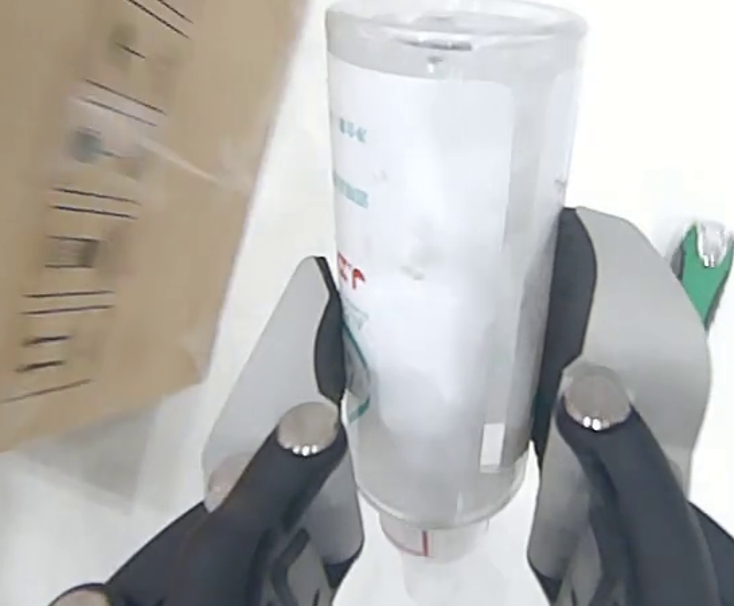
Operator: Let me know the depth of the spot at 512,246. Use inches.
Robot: 3.8 inches
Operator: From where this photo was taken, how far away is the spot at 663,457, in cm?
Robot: 7.7 centimeters
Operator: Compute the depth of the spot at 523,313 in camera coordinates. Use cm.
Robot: 10.3 centimeters
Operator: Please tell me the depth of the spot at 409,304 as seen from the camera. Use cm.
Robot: 10.1 centimeters
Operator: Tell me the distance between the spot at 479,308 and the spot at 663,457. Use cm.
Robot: 3.4 centimeters
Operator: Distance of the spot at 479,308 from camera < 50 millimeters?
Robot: no
